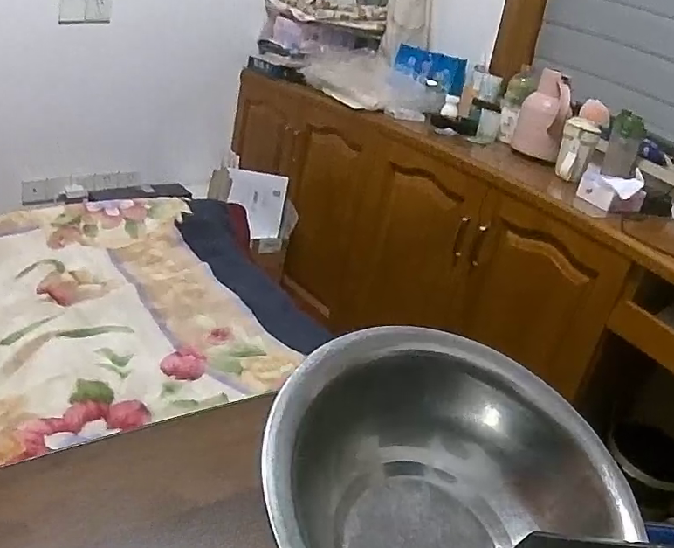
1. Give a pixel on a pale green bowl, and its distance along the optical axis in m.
This image doesn't seem to have a pale green bowl in it.
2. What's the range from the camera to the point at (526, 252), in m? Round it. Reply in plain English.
1.4 m.
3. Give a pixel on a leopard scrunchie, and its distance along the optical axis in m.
There isn't a leopard scrunchie in this view.
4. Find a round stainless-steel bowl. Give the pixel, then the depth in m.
(451, 468), 0.2 m
